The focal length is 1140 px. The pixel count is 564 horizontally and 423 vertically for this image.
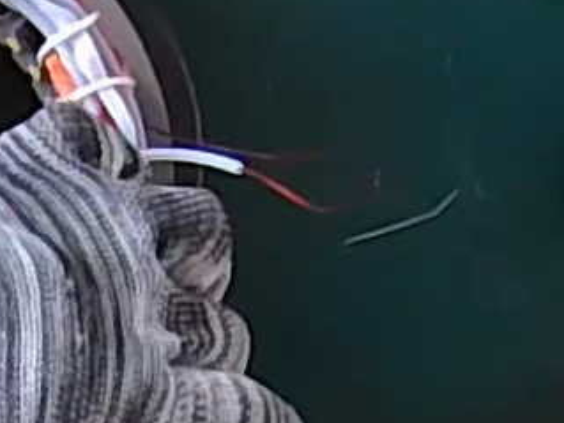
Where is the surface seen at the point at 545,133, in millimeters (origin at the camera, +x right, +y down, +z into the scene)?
(108, -32, 468)

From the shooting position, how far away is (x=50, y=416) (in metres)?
0.22

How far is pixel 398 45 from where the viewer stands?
0.46m

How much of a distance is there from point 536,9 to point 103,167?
267 mm

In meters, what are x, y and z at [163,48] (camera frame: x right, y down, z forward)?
(-0.046, -0.063, 0.441)

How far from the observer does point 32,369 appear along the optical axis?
0.704 ft

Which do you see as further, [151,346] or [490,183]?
[490,183]

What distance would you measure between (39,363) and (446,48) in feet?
0.94

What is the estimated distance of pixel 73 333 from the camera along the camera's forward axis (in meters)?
0.22

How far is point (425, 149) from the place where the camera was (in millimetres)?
471

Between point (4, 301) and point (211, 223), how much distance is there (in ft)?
0.16

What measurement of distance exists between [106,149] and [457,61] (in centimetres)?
24.6

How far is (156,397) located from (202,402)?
0.01 m

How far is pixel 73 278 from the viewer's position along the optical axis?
0.23m

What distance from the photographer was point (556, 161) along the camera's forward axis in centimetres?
46.9

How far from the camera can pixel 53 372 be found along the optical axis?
0.22 m

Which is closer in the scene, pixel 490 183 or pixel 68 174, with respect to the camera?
pixel 68 174

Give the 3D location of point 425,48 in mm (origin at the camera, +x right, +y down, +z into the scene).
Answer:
(58, -66, 462)

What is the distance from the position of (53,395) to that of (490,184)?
0.952 ft

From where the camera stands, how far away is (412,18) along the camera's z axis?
46.0 centimetres
